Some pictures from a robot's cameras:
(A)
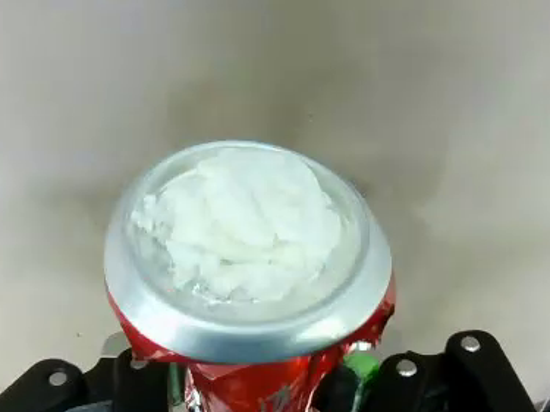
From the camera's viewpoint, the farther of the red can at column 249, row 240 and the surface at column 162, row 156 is the surface at column 162, row 156.
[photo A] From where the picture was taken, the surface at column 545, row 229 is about 16.1 centimetres away.
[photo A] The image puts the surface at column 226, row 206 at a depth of 10.2 centimetres.
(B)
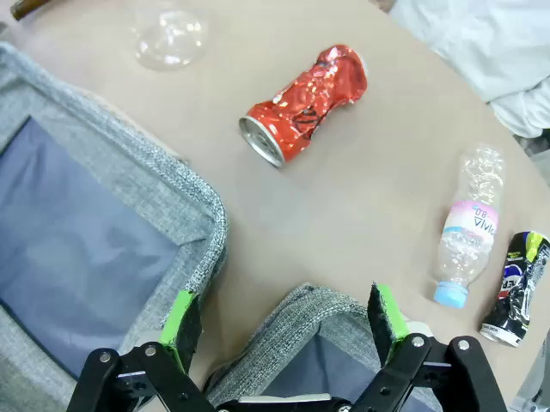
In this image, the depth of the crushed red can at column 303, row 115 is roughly 23.7 centimetres.
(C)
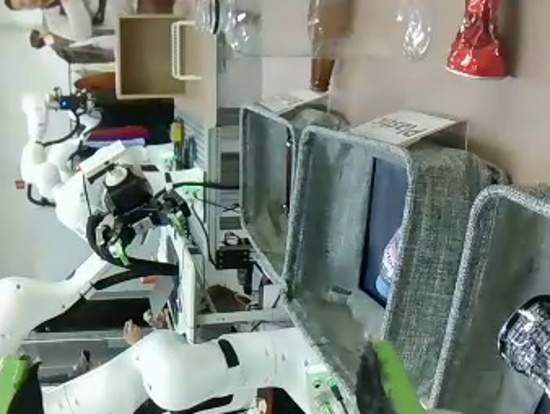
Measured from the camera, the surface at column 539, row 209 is 31.3 centimetres away.
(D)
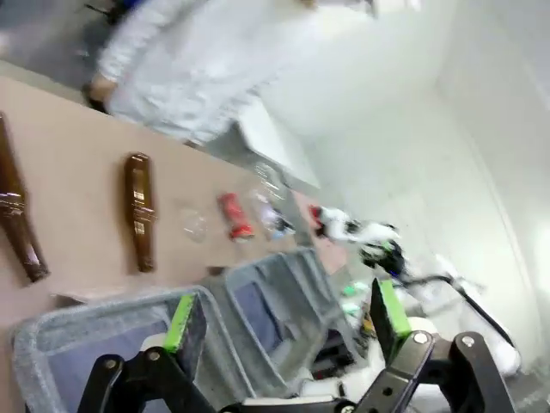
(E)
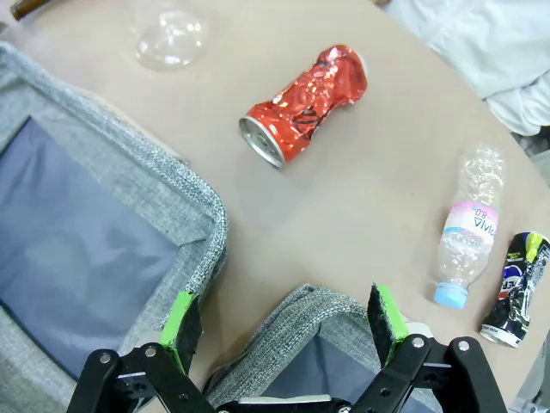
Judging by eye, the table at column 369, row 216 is 27.8 centimetres from the camera.
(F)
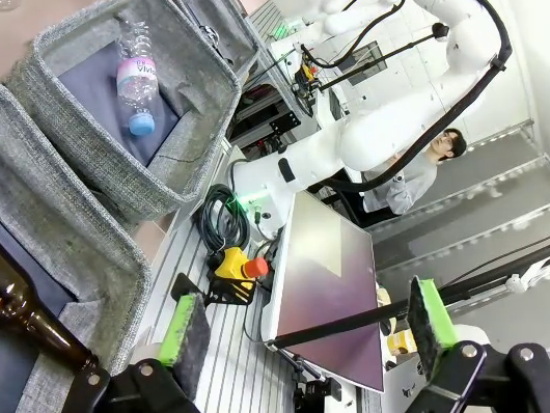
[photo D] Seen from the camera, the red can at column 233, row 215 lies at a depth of 74.9 centimetres.
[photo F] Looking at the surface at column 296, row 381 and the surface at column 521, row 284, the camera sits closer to the surface at column 296, row 381.
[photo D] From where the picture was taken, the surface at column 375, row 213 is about 343.3 centimetres away.
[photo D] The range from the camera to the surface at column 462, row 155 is 303.1 centimetres.
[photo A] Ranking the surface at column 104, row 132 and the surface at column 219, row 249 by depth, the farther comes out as the surface at column 104, row 132.
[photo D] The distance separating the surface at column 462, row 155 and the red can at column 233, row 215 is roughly 324.5 centimetres.
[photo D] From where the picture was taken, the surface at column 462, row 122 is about 305.4 centimetres away.
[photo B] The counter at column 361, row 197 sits 27.9 centimetres from the camera.
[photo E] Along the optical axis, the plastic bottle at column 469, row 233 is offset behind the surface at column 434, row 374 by 15.9 centimetres.
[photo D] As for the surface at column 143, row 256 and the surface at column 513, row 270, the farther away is the surface at column 513, row 270.
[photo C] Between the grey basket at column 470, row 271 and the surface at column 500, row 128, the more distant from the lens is the surface at column 500, row 128.
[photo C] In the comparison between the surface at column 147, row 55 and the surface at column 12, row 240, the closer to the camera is the surface at column 147, row 55.
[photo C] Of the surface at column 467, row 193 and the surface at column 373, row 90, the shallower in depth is the surface at column 467, row 193.
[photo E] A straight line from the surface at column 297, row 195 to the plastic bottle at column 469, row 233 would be 16.1 centimetres long.
